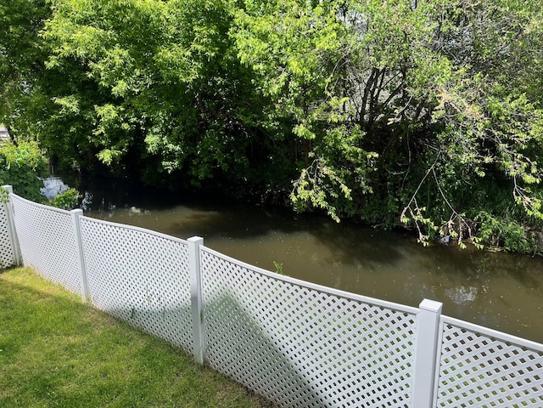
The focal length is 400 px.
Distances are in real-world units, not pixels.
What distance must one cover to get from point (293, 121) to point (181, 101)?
2.60 meters

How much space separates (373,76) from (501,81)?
2179mm

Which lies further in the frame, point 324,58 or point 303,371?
point 324,58

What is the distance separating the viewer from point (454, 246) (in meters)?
7.84

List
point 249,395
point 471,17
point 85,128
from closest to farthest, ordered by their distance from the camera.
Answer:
point 249,395 → point 471,17 → point 85,128

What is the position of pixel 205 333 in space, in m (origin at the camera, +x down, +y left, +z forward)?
(1.04, 0.53, 3.22)

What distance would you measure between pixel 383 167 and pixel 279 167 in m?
2.70

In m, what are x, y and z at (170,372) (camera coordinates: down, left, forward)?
(1.33, 0.79, 3.15)

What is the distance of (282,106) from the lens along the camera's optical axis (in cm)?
752

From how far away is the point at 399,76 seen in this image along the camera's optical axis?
754 cm

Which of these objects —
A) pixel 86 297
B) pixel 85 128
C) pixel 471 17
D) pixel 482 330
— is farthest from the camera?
pixel 85 128

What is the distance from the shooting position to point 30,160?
587 cm

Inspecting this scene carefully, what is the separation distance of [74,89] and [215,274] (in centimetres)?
1061

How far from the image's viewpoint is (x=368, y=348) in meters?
2.35

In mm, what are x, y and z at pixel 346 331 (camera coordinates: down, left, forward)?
(772, -454, 2422)

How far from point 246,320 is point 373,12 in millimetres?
5091

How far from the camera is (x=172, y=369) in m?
3.19

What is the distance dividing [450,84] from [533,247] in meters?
3.50

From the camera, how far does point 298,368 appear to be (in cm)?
270

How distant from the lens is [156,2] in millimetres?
7438

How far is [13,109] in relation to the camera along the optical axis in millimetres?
12117

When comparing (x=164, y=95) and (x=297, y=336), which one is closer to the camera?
(x=297, y=336)

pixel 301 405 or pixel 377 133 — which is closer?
pixel 301 405
